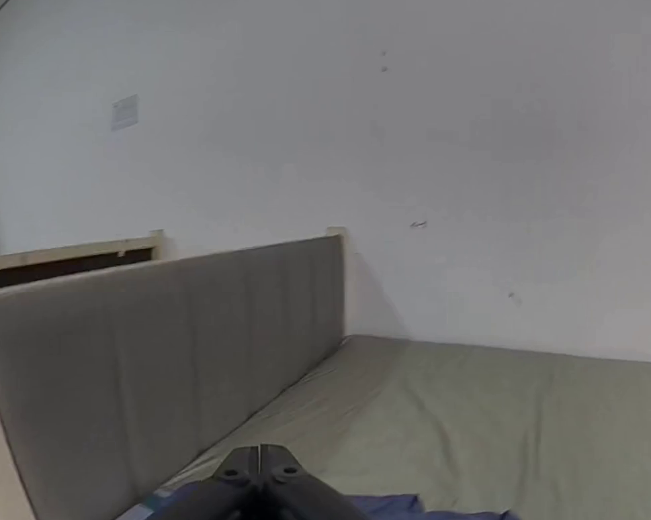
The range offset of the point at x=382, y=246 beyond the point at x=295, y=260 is 0.375 m.
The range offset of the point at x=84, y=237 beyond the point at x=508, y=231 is 0.728 m.
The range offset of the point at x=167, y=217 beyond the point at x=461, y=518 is 1.203 m.
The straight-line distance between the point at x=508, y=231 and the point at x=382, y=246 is 0.430 m.
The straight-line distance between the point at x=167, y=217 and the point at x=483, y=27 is 1.499 m.
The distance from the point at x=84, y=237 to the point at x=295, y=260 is 1.611 m.
